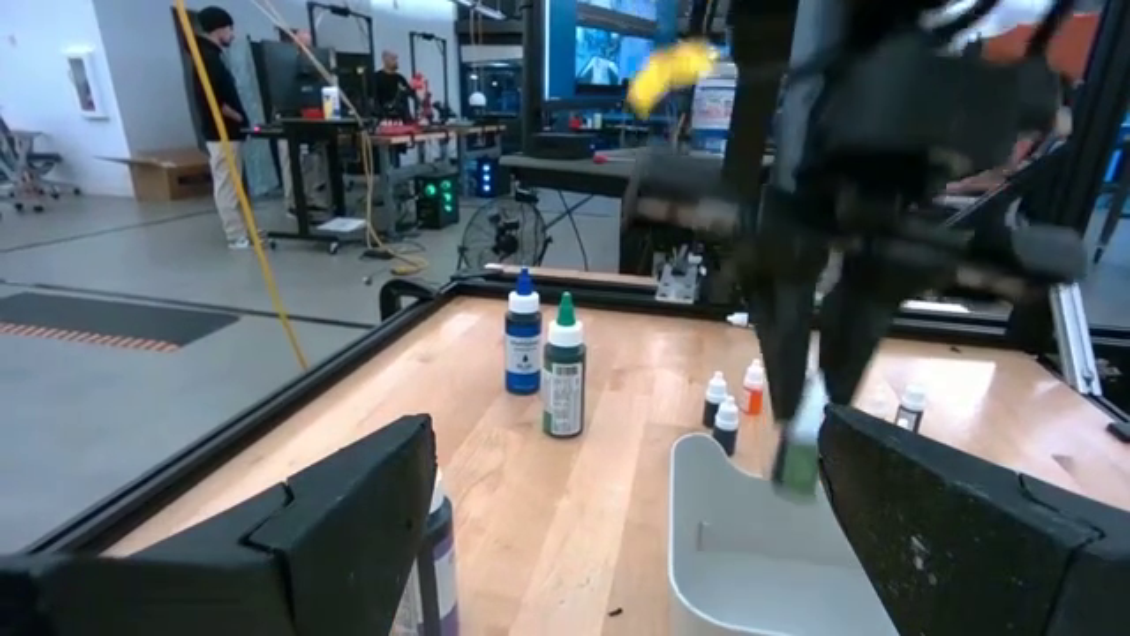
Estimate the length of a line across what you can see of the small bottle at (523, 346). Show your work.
True size ≈ 11.2 cm
Edges: (523, 269), (523, 394)
Size in the image = 394 - 269 = 125 px
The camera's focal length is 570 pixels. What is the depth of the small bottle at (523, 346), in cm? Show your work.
Depth = focal length · true size / size in the image = 570 · 11.2 / 125 = 51.1 cm
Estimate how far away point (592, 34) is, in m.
1.24
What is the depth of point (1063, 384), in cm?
57.4
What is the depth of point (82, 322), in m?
2.49
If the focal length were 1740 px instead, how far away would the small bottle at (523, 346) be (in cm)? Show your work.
Depth = focal length · true size / size in the image = 1740 · 11.2 / 125 = 155.9 cm
